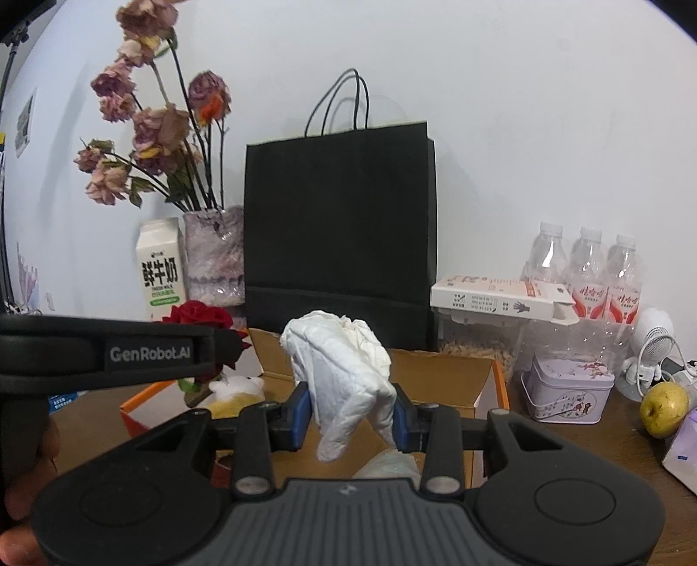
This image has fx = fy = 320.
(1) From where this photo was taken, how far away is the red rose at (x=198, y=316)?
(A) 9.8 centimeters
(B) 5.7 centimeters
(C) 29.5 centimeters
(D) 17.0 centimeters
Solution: D
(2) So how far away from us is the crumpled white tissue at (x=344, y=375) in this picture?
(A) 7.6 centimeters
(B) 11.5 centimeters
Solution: B
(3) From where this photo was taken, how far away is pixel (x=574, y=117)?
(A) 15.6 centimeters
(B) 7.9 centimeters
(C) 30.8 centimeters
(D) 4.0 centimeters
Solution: C
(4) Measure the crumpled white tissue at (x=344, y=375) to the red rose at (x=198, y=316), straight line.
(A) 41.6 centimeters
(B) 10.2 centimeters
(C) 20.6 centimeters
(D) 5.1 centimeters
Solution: B
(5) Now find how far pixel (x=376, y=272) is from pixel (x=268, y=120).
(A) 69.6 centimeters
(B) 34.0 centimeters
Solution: B
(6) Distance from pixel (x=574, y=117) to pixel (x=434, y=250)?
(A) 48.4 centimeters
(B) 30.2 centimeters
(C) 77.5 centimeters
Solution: B
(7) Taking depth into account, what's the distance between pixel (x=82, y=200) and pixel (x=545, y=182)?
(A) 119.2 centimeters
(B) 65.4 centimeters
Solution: A
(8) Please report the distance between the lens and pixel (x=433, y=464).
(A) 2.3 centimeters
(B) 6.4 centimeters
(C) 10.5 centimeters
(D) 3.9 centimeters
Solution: B
